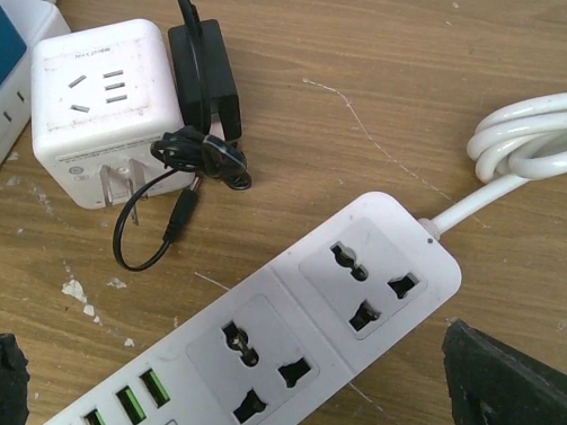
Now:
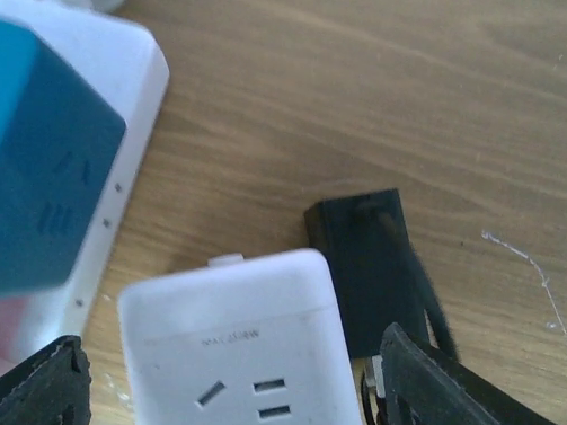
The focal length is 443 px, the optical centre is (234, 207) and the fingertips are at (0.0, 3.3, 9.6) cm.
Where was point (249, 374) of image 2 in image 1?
[101, 69]
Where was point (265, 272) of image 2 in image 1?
[118, 25]
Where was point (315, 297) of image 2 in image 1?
[145, 31]
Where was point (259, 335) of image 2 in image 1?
[110, 50]
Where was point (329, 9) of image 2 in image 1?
out of view
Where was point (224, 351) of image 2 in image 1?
[88, 59]
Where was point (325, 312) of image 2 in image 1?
[150, 38]
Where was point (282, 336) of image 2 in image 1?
[123, 49]
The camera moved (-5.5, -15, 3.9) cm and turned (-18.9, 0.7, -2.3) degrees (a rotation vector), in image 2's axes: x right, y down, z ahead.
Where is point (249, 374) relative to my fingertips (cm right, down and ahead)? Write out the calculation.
Same point in image 1: (101, 69)
Lens distortion: small
Without the rotation = (101, 69) rotated by (18.9, -0.7, 2.3) degrees = (80, -125)
Disparity in y = -125 - 374 = -499 px
Pixels from centre = -125 - 207 = -332 px
Depth = (focal length * move down - pixels from centre * move ahead) / disparity = (443 * (-15) - (-332) * 3.9) / (-499) = (-6645 - (-1294.8)) / (-499) = -5350.2 / (-499) = 10.7 cm
Right of the camera = (x - centre x) * depth / focal length = (249 - 234) * 10.7 / 443 = 0.4 cm
Down from the camera = (y - centre y) * depth / focal length = (374 - 207) * 10.7 / 443 = 4.0 cm
Offset = (right, down, depth) - fingertips = (0.4, 4.0, 10.7) - (0.0, 3.3, 9.6) = (0.4, 0.7, 1.1) cm
Is that point where the fingertips would close? maybe
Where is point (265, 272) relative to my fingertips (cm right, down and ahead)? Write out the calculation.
Same point in image 1: (118, 25)
Lens distortion: small
Without the rotation = (118, 25) rotated by (18.9, -0.7, 2.3) degrees = (97, -189)
Disparity in y = -189 - 272 = -461 px
Pixels from centre = -189 - 207 = -396 px
Depth = (focal length * move down - pixels from centre * move ahead) / disparity = (443 * (-15) - (-396) * 3.9) / (-461) = (-6645 - (-1544.4)) / (-461) = -5100.6 / (-461) = 11.1 cm
Right of the camera = (x - centre x) * depth / focal length = (265 - 234) * 11.1 / 443 = 0.8 cm
Down from the camera = (y - centre y) * depth / focal length = (272 - 207) * 11.1 / 443 = 1.6 cm
Offset = (right, down, depth) - fingertips = (0.8, 1.6, 11.1) - (0.0, 3.3, 9.6) = (0.8, -1.7, 1.5) cm
Is that point where the fingertips would close? no
